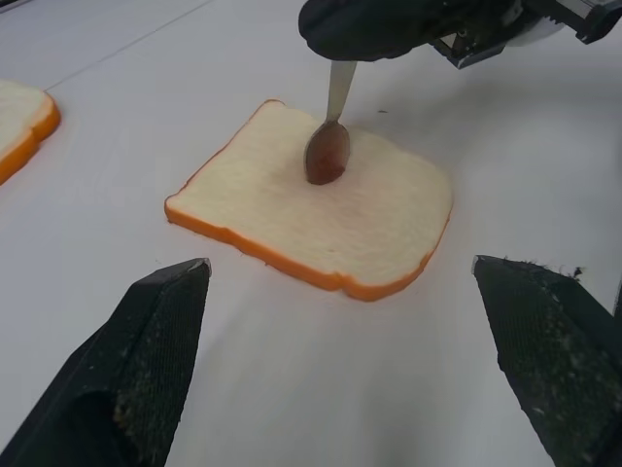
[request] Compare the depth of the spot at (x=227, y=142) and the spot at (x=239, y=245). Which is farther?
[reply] the spot at (x=227, y=142)
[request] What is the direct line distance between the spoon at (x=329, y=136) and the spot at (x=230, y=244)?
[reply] 77 millimetres
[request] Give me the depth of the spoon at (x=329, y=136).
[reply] 198 millimetres
